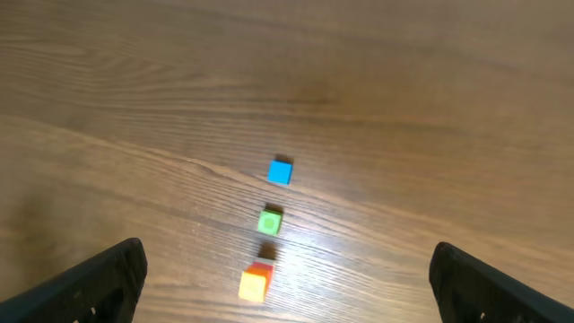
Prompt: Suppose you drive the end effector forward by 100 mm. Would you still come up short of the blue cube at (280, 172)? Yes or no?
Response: yes

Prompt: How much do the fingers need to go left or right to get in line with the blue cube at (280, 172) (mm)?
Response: 12 left

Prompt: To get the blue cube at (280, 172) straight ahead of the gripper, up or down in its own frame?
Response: down

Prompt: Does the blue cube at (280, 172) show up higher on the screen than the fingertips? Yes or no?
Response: yes

